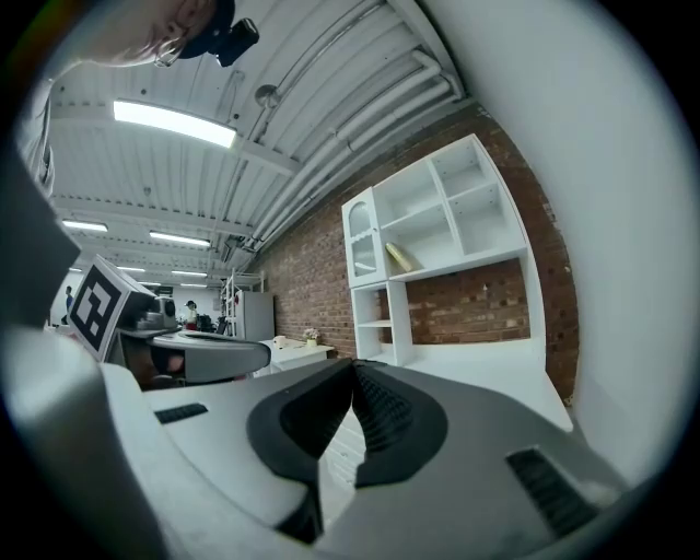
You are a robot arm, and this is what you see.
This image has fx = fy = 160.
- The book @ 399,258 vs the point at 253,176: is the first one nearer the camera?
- Yes
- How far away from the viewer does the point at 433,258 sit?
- About 0.98 metres
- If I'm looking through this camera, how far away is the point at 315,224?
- About 2.07 metres
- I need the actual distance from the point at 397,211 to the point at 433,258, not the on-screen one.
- About 0.45 metres
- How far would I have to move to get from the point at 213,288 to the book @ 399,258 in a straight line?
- About 5.88 metres
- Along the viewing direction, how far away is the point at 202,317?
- About 4.04 metres
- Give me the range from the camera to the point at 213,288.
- About 4.42 metres
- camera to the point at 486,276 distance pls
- About 0.82 metres
